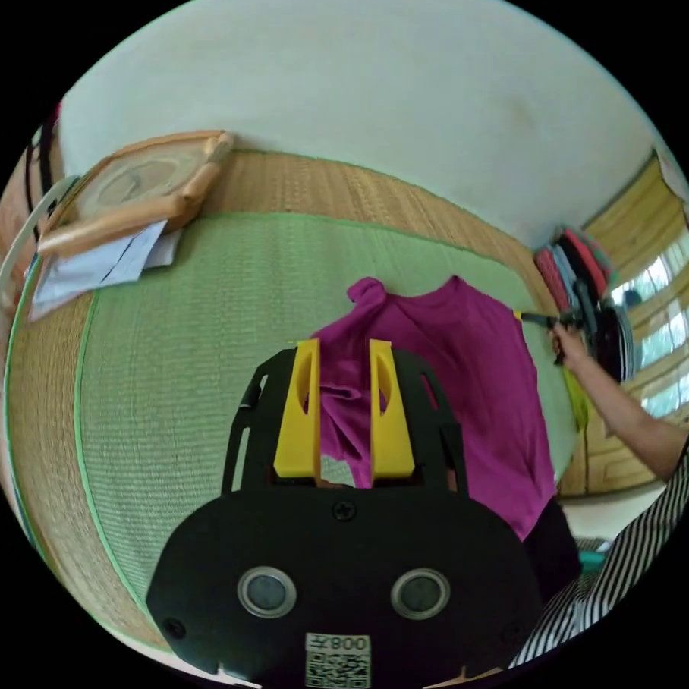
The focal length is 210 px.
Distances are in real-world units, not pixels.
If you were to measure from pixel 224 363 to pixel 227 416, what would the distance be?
6.1 centimetres

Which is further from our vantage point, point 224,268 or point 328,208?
point 328,208

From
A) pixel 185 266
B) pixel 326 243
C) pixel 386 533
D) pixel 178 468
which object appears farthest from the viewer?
pixel 326 243

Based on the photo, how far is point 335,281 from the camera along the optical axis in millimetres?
312

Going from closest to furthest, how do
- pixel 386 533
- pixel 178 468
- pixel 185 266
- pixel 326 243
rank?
1. pixel 386 533
2. pixel 178 468
3. pixel 185 266
4. pixel 326 243

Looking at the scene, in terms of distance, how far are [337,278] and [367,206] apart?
0.819 ft

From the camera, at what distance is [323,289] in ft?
0.986

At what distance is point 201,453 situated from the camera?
0.179 metres

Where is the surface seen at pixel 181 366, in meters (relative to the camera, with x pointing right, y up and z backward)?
(-0.187, -0.024, -0.202)

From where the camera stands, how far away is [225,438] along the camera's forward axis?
19.5 centimetres

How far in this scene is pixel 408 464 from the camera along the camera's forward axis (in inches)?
2.45

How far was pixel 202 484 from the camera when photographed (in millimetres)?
167

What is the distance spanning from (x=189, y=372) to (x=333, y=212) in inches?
14.79

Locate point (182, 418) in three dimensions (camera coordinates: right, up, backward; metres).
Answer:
(-0.177, -0.080, -0.184)

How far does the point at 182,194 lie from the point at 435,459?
15.19 inches

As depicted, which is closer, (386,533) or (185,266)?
(386,533)

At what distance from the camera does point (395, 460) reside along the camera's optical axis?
0.064m

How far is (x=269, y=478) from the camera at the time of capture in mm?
57

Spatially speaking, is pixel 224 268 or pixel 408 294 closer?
pixel 224 268

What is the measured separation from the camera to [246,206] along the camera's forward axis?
0.313m

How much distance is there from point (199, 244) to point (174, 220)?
0.055m

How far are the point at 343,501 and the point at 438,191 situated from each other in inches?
33.45

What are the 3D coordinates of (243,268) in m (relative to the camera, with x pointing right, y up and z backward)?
(-0.141, 0.107, -0.270)
